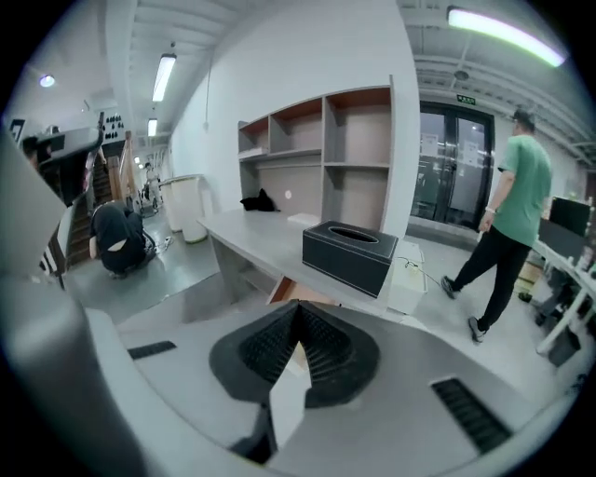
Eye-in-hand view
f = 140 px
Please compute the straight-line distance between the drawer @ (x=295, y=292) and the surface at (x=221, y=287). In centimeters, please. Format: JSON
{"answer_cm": 87.0}

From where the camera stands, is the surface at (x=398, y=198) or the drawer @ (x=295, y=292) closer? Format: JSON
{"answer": "drawer @ (x=295, y=292)"}

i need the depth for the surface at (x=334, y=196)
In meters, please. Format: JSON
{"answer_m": 0.680}

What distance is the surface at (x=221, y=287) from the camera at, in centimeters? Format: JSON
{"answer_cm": 101.3}

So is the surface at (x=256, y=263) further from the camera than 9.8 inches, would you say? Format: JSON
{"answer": true}

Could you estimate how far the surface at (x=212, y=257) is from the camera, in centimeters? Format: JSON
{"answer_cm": 117.9}

